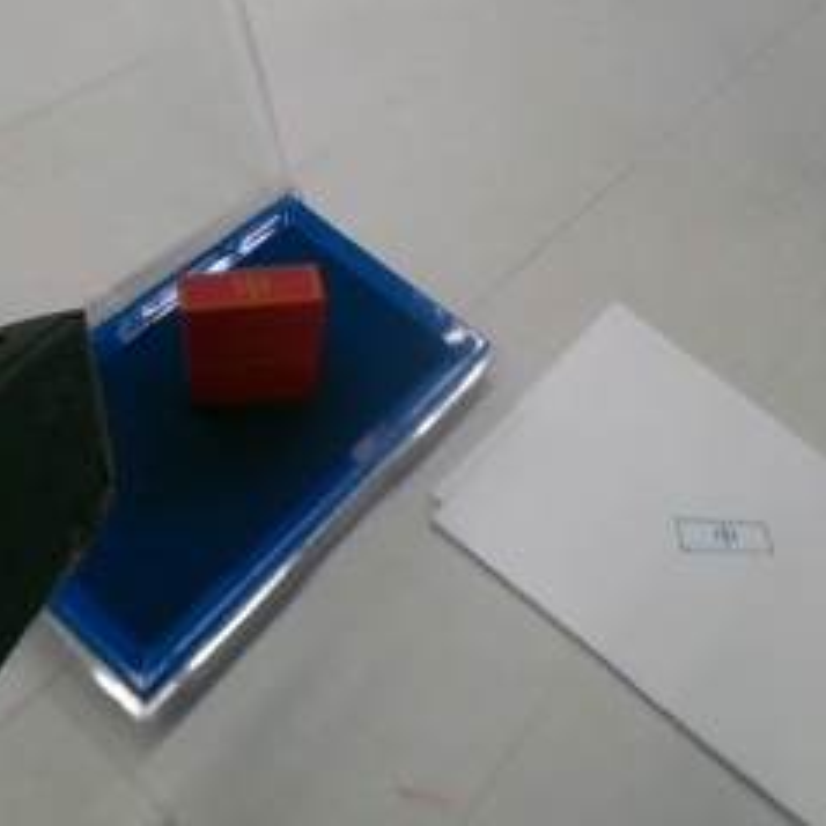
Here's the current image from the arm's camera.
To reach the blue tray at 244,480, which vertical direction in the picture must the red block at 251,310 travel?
down

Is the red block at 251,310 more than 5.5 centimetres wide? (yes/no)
no

